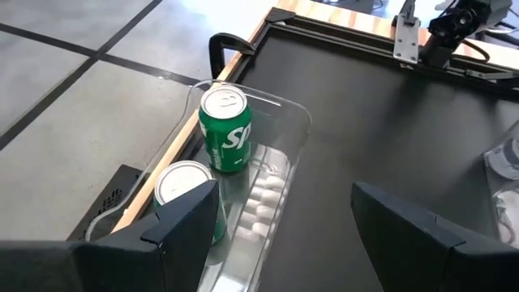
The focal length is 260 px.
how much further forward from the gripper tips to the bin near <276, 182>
26.0 centimeters forward.

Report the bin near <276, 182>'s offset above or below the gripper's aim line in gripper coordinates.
13.0 centimeters down.

